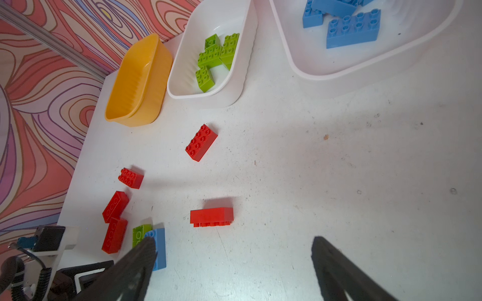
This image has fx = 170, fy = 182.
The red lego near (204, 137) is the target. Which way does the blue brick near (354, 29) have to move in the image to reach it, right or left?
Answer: left
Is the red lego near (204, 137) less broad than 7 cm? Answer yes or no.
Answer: yes
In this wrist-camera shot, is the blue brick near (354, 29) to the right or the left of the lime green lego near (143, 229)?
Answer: right
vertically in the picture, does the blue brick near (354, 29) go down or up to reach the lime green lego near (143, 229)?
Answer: down
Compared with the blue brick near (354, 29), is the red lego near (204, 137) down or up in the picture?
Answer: down
